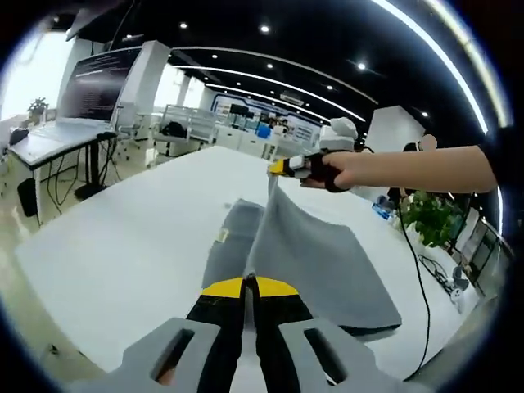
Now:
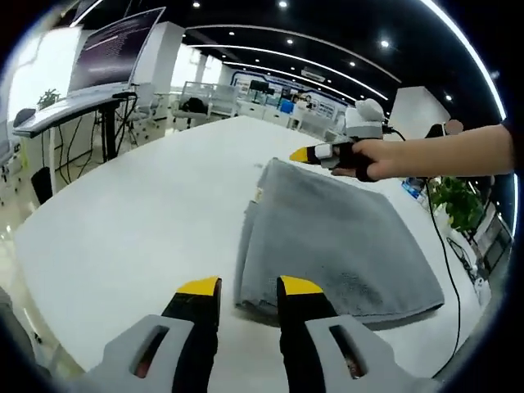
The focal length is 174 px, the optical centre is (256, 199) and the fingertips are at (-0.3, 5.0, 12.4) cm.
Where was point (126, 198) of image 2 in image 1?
[113, 232]
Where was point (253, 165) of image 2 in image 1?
[221, 205]
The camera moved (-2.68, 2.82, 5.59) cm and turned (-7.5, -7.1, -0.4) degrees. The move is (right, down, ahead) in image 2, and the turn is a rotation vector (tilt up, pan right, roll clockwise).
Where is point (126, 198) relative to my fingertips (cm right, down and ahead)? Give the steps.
Same point in image 1: (113, 232)
Lens distortion: too large to triangulate
Depth ≈ 17.9 cm
Right of the camera ≈ -16.8 cm
Down from the camera ≈ -0.1 cm
From the fingertips = (right, down, depth) − fingertips = (-16.8, -0.1, 17.9) − (-0.3, 5.0, 12.4) = (-16.5, -5.1, 5.5) cm
Between the fingers? no
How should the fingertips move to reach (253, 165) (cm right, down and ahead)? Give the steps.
Same point in image 1: (221, 205)
Lens distortion: small
With the camera's turn undone = (221, 205) rotated by (7.5, 7.1, 0.4) degrees = (243, 182)
Shift in y = 182 − 165 = 17 px
Pixels from centre = 182 − 199 = -17 px
Depth = (focal length × move down − pixels from centre × move ahead) ÷ shift = (174 × 2.82 − (-17) × 5.59) ÷ 17 = (490.68 − (-95.03)) ÷ 17 = 585.71 ÷ 17 = 34.5 cm
Right of the camera = (x − centre x) × depth ÷ focal length = (253 − 256) × 34.5 ÷ 174 = -0.6 cm
Down from the camera = (y − centre y) × depth ÷ focal length = (165 − 199) × 34.5 ÷ 174 = -6.7 cm
From the fingertips = (right, down, depth) − fingertips = (-0.6, -6.7, 34.5) − (-0.3, 5.0, 12.4) = (-0.3, -11.7, 22.1) cm
Between the fingers? no
